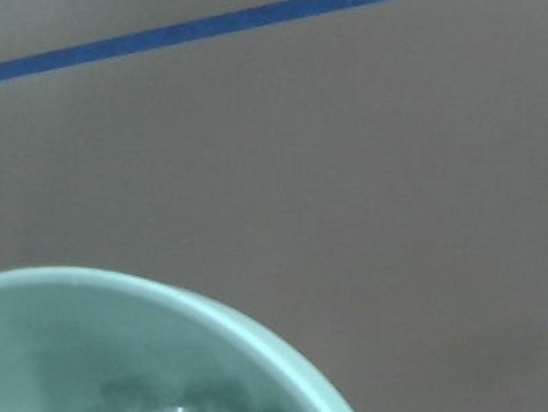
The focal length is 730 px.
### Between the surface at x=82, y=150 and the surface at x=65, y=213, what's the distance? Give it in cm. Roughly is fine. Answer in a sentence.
It comes to 3 centimetres.

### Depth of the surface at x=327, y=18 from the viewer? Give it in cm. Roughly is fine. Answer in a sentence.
I'd say 33 centimetres.

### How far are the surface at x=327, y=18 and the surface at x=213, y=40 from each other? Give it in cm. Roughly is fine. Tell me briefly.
Approximately 6 centimetres.

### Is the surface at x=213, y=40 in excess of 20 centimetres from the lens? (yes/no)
yes

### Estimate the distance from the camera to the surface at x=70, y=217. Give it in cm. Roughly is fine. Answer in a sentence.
It's 38 centimetres away.

